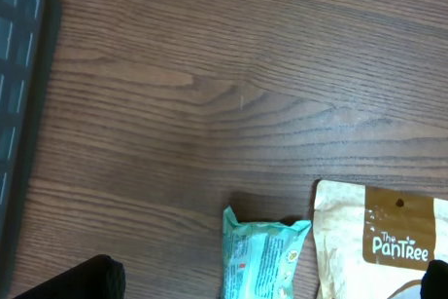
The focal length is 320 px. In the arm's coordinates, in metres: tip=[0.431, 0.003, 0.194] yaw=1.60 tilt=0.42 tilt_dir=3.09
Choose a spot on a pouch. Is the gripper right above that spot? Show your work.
Pouch: at (386, 254)
Where the gripper would land: (262, 190)
Offset right in the picture ≈ 0.107 m
Offset up in the picture ≈ -0.051 m
Picture right, in the arm's axes = (cos(yaw), sin(yaw)) = (cos(1.60), sin(1.60)) = (-0.029, 1.000)
Picture up, in the arm's axes = (-sin(yaw), cos(yaw)) = (-1.000, -0.029)
Move = offset right * picture right + offset up * picture up = 0.107 * (-0.029, 1.000) + (-0.051) * (-1.000, -0.029) = (0.048, 0.108) m
New position = tip + move = (0.431, 0.003) + (0.048, 0.108) = (0.479, 0.111) m
Length of the move = sqrt(0.048^2 + 0.108^2) = 0.118 m
Lined up (within 0.02 m)? 0.118 >= 0.02, so no
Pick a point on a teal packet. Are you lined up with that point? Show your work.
Teal packet: at (255, 273)
Where the gripper would land: (262, 190)
Offset right in the picture ≈ -0.006 m
Offset up in the picture ≈ -0.069 m
Picture right, in the arm's axes = (cos(yaw), sin(yaw)) = (cos(1.60), sin(1.60)) = (-0.029, 1.000)
Picture up, in the arm's axes = (-sin(yaw), cos(yaw)) = (-1.000, -0.029)
Move = offset right * picture right + offset up * picture up = -0.006 * (-0.029, 1.000) + (-0.069) * (-1.000, -0.029) = (0.069, -0.004) m
New position = tip + move = (0.431, 0.003) + (0.069, -0.004) = (0.500, -0.001) m
Length of the move = sqrt(0.069^2 + (-0.004)^2) = 0.069 m
Lined up (within 0.02 m)? 0.069 >= 0.02, so no
